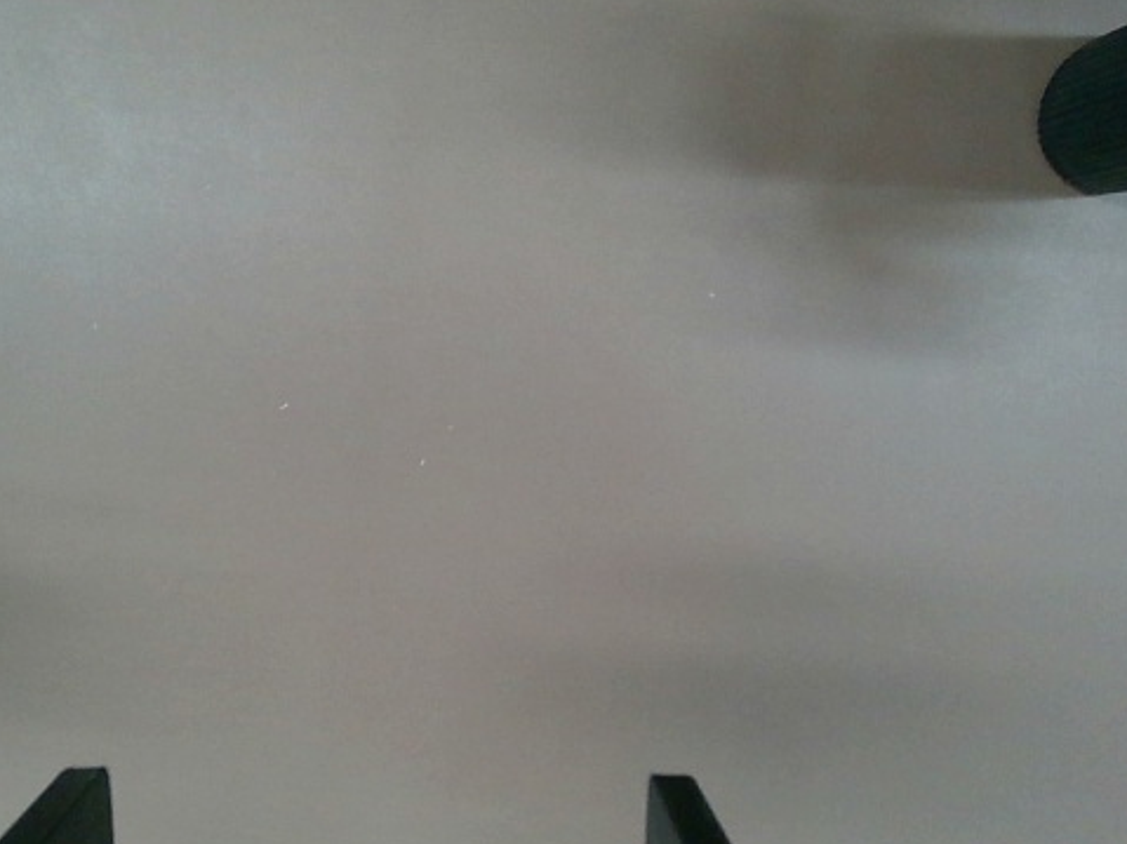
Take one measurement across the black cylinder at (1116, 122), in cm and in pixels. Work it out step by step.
Real size: about 8.9 cm
Edge pixels: (1116, 31), (1116, 191)
Size in the image = 191 - 31 = 160 px
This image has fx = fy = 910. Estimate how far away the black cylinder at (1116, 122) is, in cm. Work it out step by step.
Depth = focal length * real size / size in the image = 910 * 8.9 / 160 = 50.6 cm
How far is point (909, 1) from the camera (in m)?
0.556
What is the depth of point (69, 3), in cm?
54.8
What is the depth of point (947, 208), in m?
0.578
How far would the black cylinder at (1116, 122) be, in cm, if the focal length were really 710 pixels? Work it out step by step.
Depth = focal length * real size / size in the image = 710 * 8.9 / 160 = 39.5 cm
